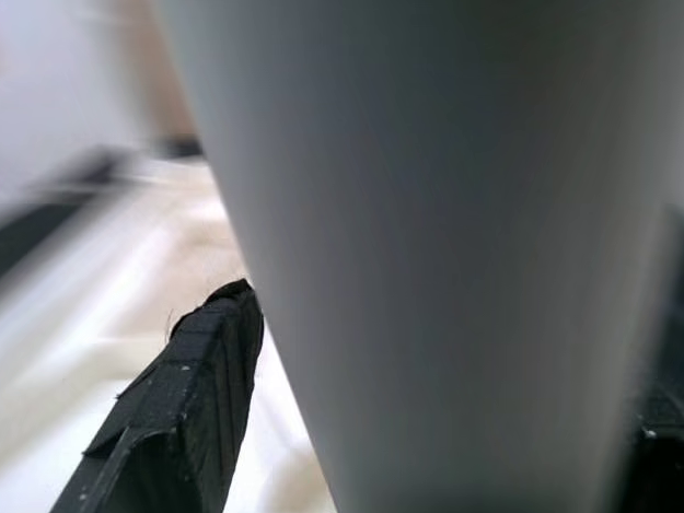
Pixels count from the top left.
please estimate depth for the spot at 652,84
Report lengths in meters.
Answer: 0.065
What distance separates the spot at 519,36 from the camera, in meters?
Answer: 0.036
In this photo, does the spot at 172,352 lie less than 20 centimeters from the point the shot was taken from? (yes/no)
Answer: Yes.
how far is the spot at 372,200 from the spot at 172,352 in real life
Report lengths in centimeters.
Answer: 4.7
